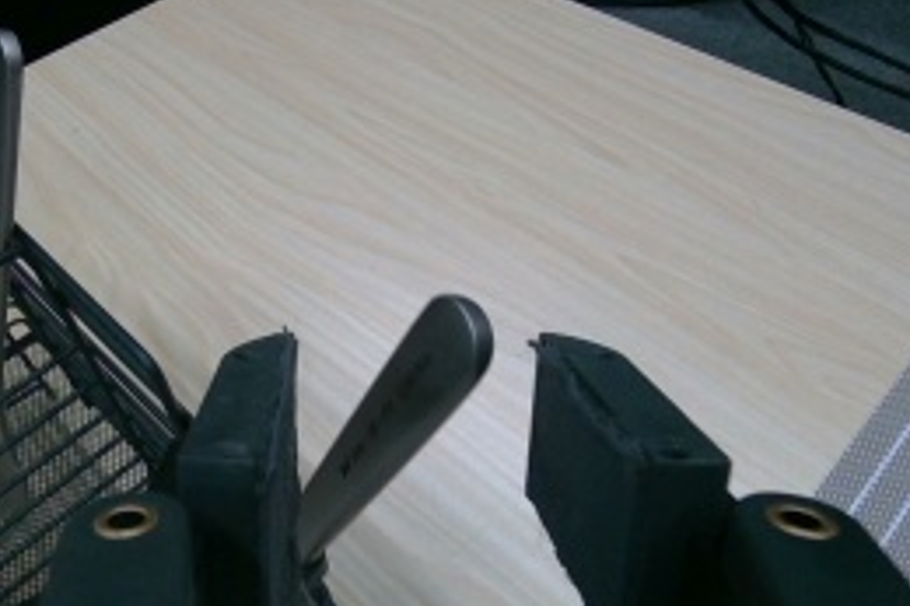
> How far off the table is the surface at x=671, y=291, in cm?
0
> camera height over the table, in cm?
26
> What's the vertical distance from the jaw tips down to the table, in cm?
17
